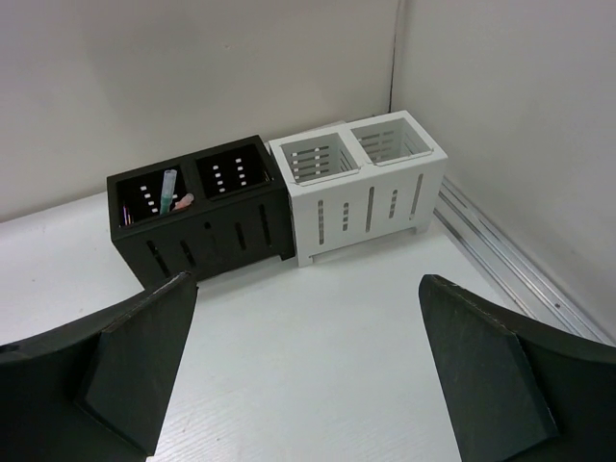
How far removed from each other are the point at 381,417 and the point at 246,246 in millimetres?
237

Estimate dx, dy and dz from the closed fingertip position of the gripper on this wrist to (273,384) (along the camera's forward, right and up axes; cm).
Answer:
(25.4, -3.3, -14.4)

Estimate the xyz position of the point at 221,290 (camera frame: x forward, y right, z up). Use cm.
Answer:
(48.3, -10.5, -7.7)

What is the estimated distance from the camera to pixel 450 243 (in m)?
0.51

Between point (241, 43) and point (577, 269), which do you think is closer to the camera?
point (577, 269)

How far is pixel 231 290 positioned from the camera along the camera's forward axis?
482 mm

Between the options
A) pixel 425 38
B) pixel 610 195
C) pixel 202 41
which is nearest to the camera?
pixel 610 195

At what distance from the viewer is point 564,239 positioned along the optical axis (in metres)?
0.48

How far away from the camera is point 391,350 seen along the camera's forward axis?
41.9 cm

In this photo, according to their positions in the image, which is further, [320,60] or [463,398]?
[320,60]

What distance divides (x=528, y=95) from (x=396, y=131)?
0.529 ft

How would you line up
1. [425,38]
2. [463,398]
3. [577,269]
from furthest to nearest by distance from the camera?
1. [425,38]
2. [577,269]
3. [463,398]

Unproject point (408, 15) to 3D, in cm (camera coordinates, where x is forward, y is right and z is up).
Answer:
(59.8, 16.5, 34.0)

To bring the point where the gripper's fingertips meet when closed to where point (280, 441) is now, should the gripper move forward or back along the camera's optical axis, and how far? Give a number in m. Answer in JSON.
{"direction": "forward", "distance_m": 0.218}

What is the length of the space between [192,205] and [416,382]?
0.30 metres

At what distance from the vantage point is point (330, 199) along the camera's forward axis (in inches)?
16.58

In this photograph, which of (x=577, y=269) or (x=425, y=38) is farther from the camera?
(x=425, y=38)

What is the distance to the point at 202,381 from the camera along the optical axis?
16.07 inches

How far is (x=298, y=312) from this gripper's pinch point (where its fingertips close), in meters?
0.32

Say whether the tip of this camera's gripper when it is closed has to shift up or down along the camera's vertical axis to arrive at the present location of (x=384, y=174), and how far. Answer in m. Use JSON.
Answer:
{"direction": "up", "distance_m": 0.081}

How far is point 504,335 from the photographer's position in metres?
0.08

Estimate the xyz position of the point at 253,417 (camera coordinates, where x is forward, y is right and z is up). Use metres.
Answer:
(0.382, -0.052, -0.190)

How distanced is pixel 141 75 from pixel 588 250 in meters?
0.62

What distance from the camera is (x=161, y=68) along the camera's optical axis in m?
0.52

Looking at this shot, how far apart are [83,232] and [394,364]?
473mm

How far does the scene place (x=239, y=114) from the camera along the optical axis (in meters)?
0.62

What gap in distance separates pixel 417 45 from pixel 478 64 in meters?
0.13
